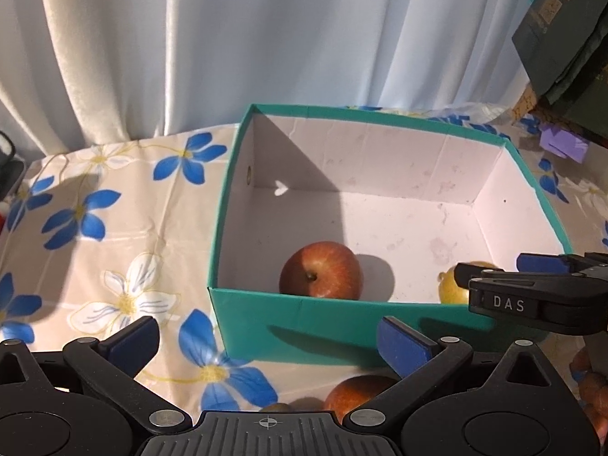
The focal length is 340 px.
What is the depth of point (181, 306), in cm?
29.1
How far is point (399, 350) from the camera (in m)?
0.11
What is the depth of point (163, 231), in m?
0.34
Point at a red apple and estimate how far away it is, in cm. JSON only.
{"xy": [322, 270], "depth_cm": 25.1}
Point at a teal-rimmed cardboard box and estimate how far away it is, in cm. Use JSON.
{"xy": [419, 196], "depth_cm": 37.5}
